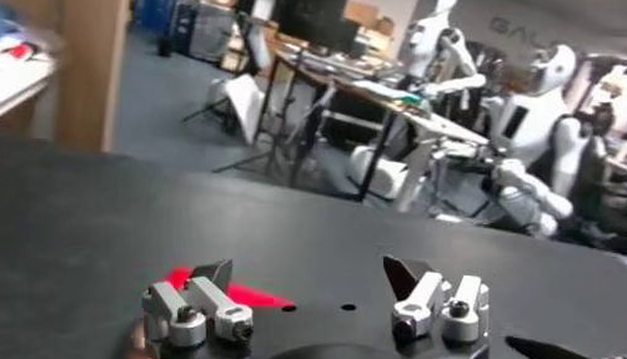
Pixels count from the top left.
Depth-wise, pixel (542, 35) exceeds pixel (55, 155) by 5.44 m.
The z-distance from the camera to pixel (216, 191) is 0.53 m.
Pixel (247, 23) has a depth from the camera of 3.50 m.
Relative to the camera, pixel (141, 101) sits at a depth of 3.34 m.
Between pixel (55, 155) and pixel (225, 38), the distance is 5.57 m.
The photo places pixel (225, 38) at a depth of 5.61 m.
